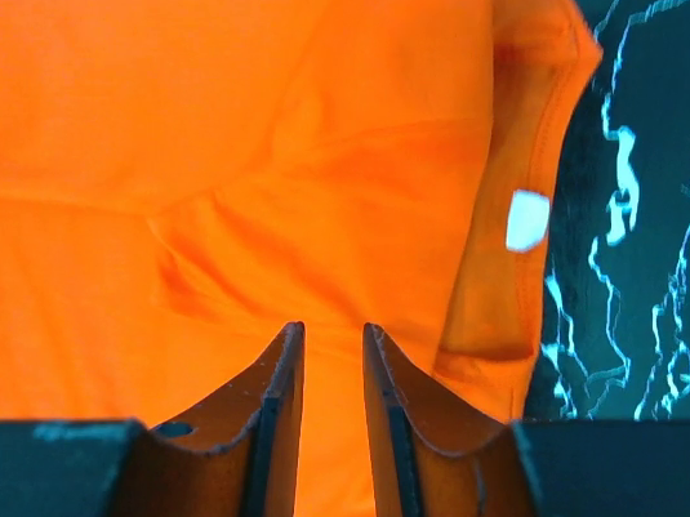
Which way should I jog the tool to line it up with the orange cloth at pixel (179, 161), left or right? Easy: left.
